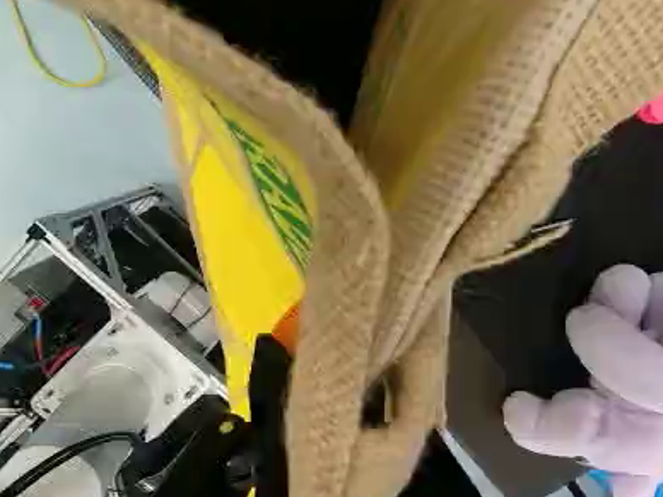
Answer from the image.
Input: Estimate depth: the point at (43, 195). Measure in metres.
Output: about 1.155 m
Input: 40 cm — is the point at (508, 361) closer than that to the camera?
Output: no
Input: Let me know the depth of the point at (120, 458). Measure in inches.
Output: about 20.9 in
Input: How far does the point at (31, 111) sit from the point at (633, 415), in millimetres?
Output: about 1453 mm
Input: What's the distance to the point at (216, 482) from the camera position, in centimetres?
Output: about 11.1 cm
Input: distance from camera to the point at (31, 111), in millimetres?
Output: about 1096 mm
